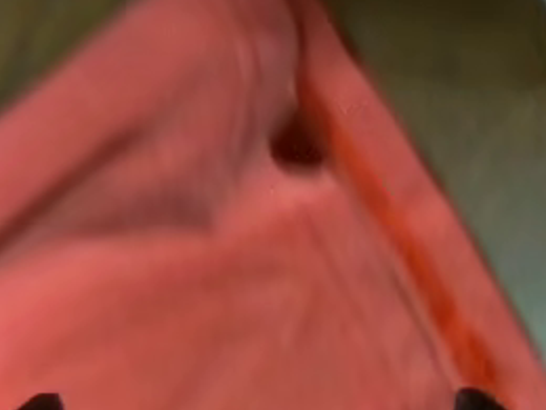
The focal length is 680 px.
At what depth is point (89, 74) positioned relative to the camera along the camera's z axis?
0.18 metres

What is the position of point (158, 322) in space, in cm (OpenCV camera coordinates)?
(-3.3, 3.4, 19.6)

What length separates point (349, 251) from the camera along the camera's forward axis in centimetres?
17.0

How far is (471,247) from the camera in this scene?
15.9cm

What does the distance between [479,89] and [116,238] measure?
0.11m

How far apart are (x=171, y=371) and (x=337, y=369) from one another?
0.05 metres

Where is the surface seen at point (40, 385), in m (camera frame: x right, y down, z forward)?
(-0.075, 0.058, 0.217)

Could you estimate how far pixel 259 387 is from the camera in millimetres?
188

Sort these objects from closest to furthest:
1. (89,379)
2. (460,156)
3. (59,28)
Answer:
(460,156) < (59,28) < (89,379)

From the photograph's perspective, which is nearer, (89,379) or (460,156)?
(460,156)

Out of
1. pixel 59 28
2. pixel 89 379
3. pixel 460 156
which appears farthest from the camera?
pixel 89 379

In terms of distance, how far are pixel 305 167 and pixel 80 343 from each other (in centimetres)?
9.3

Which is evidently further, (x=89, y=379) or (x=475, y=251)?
(x=89, y=379)

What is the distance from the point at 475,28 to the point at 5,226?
0.482 ft

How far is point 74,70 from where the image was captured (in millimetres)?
187

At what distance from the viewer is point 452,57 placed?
15.2 cm

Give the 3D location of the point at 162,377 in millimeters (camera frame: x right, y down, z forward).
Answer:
(-32, 50, 199)

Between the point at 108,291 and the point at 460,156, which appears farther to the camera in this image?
the point at 108,291

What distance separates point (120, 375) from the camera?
0.672 feet

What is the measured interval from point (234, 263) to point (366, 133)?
0.05 metres

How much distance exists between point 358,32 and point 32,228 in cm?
11.3

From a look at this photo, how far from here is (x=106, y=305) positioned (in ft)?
0.66

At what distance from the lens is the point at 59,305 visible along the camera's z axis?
207mm
